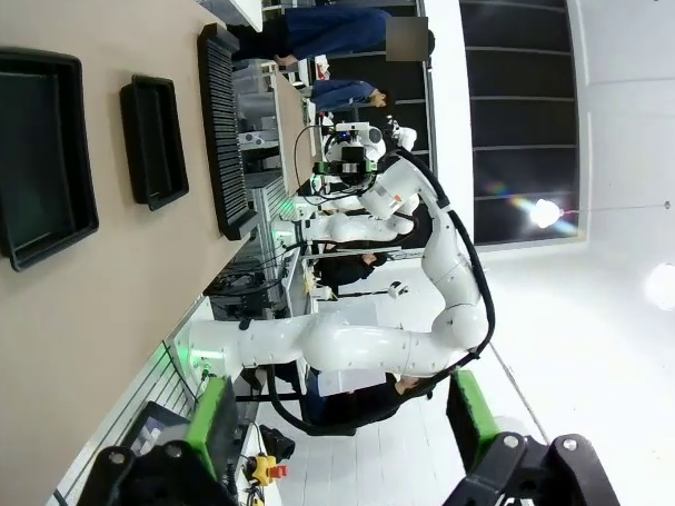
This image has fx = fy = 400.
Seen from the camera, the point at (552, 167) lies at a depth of 5.4 meters.
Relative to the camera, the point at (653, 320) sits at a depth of 3.5 meters.
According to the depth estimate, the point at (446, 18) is 4.8 meters from the camera.
